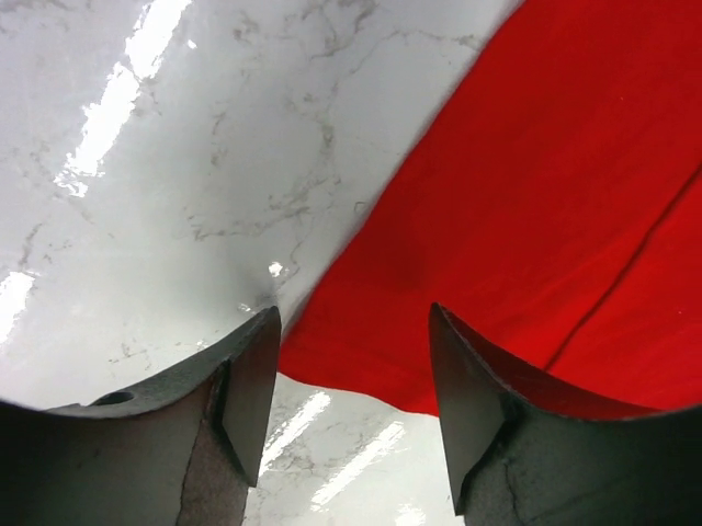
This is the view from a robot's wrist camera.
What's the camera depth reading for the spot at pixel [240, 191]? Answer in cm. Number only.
12.8
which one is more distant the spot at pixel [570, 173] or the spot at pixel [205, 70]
spot at pixel [570, 173]
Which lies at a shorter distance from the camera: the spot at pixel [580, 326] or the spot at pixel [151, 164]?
spot at pixel [151, 164]
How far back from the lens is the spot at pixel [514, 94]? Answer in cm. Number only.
12.8
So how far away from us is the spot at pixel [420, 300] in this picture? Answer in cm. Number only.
16.2
